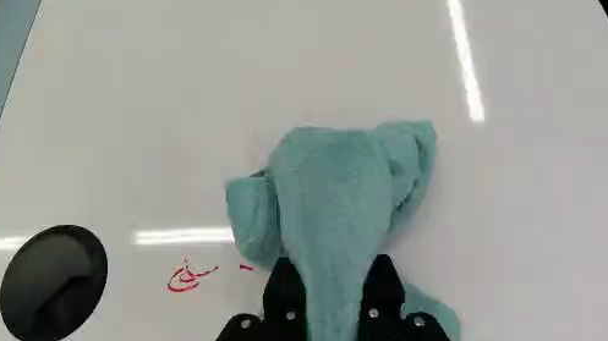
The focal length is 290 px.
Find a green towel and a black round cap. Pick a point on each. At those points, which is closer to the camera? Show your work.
Green towel: at (343, 192), depth ≈ 12.8 cm
Black round cap: at (53, 284), depth ≈ 22.0 cm
Depths: 12.8 < 22.0
Closer to the camera: green towel
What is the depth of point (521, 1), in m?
0.284
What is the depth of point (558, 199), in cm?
22.1
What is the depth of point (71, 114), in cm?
27.1
